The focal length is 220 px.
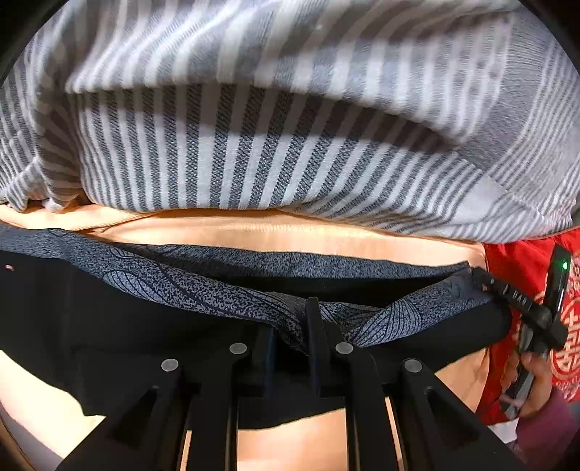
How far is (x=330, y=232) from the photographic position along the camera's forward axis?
18.3 centimetres

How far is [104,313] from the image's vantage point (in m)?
0.121

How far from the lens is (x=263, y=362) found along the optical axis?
0.070 m

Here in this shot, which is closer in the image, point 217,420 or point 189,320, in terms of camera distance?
point 217,420

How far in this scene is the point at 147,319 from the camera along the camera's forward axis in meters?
0.124

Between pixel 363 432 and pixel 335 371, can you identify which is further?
pixel 335 371

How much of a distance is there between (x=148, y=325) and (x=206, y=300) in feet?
0.183

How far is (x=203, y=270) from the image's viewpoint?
15.4cm

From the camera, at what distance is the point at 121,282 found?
119 millimetres

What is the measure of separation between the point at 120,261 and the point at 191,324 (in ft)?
0.219

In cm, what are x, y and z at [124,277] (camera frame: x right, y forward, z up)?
(-11.1, 11.9, -2.1)

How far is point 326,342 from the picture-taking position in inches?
3.08

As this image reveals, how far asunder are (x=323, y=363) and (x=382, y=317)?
0.073 meters

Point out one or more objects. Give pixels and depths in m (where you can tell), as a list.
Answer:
- grey striped duvet (290, 126)
- black pants (108, 326): 0.119 m
- grey leaf-print waistband (203, 290)
- peach bed sheet (290, 232)

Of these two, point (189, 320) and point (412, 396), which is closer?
point (412, 396)

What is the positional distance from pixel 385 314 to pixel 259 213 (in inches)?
4.67

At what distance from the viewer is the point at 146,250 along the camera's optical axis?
0.155 meters

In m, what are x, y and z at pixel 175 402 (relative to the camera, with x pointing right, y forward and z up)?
(-0.033, 0.046, -0.045)
